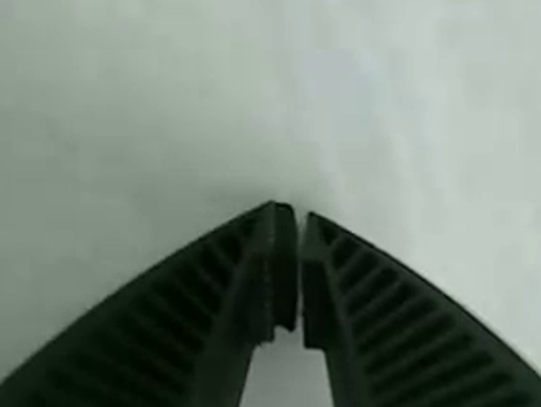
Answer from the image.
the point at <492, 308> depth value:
12 cm
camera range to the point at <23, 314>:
12 cm
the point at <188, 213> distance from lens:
12 cm
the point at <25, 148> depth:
12 cm
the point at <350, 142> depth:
12 cm
